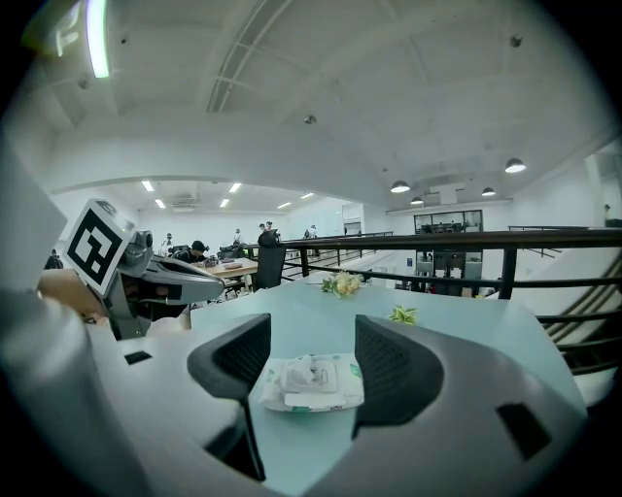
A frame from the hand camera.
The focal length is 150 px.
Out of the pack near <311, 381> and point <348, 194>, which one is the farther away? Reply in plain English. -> Point <348, 194> is farther.
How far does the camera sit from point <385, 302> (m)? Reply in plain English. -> 0.54 metres, roughly.
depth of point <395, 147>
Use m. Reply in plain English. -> Close to 3.11 metres.
